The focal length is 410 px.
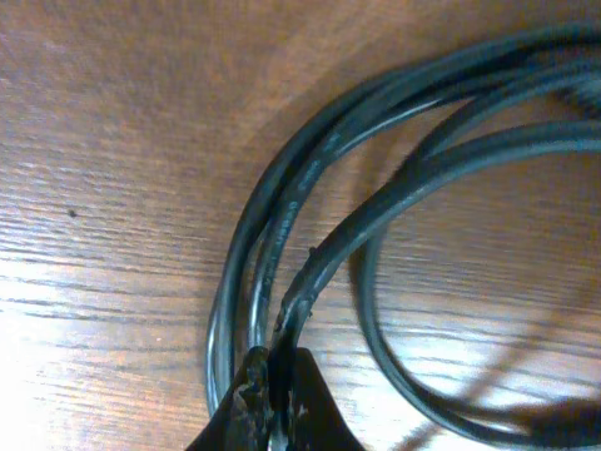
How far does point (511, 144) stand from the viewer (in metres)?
0.107

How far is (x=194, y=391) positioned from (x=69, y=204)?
0.228 feet

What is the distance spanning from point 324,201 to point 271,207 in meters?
0.016

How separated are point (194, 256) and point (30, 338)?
0.192ft

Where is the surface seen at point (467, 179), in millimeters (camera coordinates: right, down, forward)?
(48, -13, 118)

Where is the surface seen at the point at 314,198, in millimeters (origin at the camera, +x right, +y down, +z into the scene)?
(4, -8, 116)

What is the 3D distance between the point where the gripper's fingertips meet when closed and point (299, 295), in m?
0.018

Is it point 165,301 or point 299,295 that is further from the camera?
point 165,301

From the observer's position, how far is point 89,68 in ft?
0.340

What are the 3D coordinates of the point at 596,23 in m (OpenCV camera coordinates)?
(0.077, -0.053, 0.107)

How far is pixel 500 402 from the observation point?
13.8cm

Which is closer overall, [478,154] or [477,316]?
[478,154]

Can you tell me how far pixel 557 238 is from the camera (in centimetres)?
12.4

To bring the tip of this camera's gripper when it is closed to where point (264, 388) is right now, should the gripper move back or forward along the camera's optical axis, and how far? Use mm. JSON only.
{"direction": "back", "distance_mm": 22}

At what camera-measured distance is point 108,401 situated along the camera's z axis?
0.129 m

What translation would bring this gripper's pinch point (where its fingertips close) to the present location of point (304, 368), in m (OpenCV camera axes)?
(0.005, -0.006, -0.015)

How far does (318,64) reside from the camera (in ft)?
0.351

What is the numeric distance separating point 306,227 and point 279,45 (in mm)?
49

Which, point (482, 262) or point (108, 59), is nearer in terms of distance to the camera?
point (108, 59)

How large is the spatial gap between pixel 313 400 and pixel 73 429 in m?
0.107

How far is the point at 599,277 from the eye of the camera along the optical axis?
0.128 m

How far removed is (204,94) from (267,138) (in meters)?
0.020

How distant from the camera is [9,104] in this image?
0.343 feet

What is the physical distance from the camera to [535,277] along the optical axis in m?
0.127

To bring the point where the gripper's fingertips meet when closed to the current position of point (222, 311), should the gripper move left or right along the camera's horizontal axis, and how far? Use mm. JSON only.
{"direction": "left", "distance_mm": 19}
